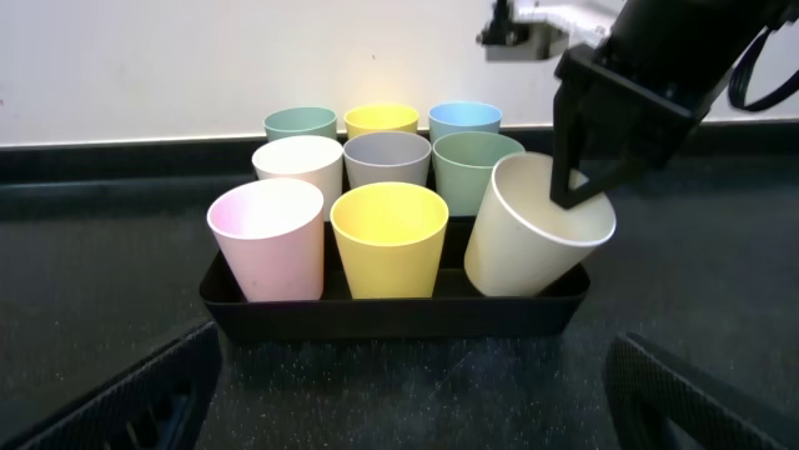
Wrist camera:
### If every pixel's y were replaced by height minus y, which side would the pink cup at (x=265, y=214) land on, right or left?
left

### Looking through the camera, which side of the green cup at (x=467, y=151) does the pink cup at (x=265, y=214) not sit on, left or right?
right

